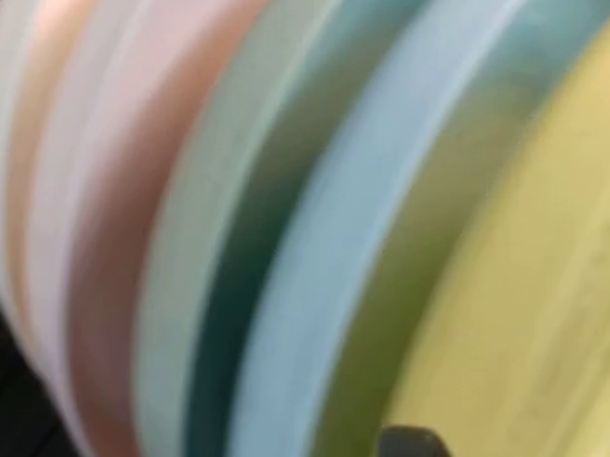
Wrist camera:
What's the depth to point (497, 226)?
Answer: ~15.6 cm
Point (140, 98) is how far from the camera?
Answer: ~17.7 cm
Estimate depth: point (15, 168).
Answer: ~18.7 cm
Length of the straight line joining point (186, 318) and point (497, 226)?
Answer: ~5.2 cm
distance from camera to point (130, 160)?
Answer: ~18.0 cm
